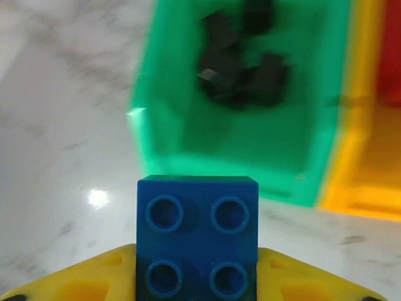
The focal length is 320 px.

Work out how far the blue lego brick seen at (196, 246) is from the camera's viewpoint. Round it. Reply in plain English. The camera depth at the blue lego brick seen at (196, 246) is 8 cm.
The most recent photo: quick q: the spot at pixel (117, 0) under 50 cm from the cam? Yes
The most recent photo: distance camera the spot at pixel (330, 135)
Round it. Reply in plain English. In camera coordinates, the spot at pixel (330, 135) has a depth of 17 cm.
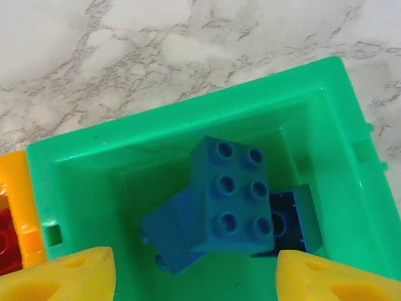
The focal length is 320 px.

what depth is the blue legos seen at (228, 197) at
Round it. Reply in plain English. The photo places the blue legos seen at (228, 197) at a depth of 13 cm.
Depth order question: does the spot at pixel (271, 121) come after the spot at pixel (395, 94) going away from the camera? No
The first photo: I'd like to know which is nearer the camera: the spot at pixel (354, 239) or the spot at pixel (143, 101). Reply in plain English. Comparing the spot at pixel (354, 239) with the spot at pixel (143, 101), the nearer to the camera is the spot at pixel (143, 101).
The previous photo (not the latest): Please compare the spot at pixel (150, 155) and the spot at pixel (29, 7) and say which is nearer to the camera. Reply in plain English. In the depth comparison of the spot at pixel (150, 155) and the spot at pixel (29, 7), the closer one is the spot at pixel (150, 155).
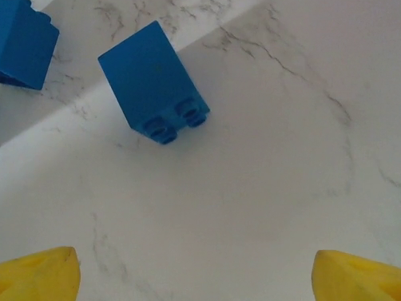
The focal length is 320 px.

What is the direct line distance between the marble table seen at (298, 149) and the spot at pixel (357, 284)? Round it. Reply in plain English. From the marble table seen at (298, 149) to the spot at pixel (357, 284) it is 8 cm.
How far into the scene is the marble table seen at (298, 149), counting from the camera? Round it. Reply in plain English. The depth of the marble table seen at (298, 149) is 14 cm.
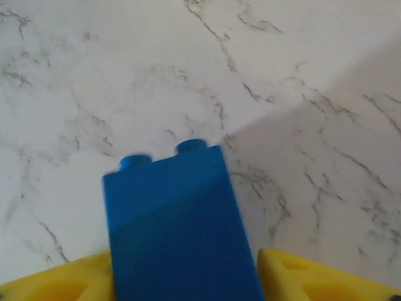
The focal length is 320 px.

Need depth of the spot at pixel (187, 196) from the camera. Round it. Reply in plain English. The camera depth at the spot at pixel (187, 196) is 8 cm.
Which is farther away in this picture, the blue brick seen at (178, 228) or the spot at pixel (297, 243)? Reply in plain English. Given the blue brick seen at (178, 228) and the spot at pixel (297, 243), the farther one from the lens is the spot at pixel (297, 243).
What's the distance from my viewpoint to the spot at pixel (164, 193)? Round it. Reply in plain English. From the viewpoint of this photo, the spot at pixel (164, 193) is 8 cm away.
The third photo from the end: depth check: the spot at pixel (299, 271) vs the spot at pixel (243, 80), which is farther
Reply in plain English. Of the spot at pixel (299, 271) and the spot at pixel (243, 80), the one sitting further away is the spot at pixel (243, 80).
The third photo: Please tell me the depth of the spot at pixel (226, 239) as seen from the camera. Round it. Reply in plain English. The camera depth at the spot at pixel (226, 239) is 14 cm.
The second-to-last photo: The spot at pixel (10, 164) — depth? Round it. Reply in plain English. The z-distance from the camera to the spot at pixel (10, 164) is 18 cm.
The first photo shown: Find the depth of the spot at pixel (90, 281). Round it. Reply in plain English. The camera sees the spot at pixel (90, 281) at a depth of 7 cm.
